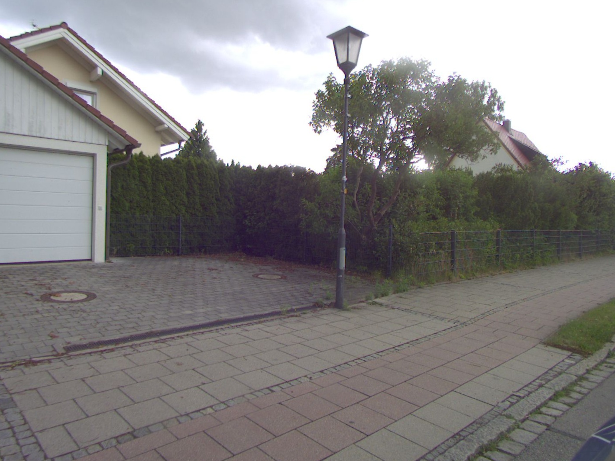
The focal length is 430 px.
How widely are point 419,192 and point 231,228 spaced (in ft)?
18.4

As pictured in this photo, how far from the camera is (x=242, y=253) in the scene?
1294cm

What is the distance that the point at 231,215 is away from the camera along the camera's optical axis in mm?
13373

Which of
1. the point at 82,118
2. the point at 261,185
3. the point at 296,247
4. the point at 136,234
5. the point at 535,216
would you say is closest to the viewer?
the point at 82,118

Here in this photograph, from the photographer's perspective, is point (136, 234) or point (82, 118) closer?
point (82, 118)

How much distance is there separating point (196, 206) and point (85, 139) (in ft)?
13.4

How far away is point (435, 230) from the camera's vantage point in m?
10.4

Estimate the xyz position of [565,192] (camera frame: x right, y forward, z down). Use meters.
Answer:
(9.40, 16.91, -1.34)

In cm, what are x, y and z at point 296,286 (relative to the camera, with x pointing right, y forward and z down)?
(-22, 807, 100)

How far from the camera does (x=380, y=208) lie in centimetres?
1028

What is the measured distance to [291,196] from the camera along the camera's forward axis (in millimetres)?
11897

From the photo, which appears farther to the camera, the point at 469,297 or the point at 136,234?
the point at 136,234

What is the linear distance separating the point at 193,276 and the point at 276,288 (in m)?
1.74

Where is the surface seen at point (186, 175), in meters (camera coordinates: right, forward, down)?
(-3.50, 12.09, -1.51)

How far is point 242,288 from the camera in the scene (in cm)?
764

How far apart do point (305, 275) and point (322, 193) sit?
186cm

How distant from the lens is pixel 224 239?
510 inches

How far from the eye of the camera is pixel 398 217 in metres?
10.9

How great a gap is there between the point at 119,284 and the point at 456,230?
848cm

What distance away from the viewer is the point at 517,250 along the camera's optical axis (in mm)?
12788

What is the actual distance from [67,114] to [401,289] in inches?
293

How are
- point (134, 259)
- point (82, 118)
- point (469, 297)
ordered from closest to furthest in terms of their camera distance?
point (469, 297), point (82, 118), point (134, 259)

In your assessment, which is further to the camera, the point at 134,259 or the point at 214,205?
the point at 214,205
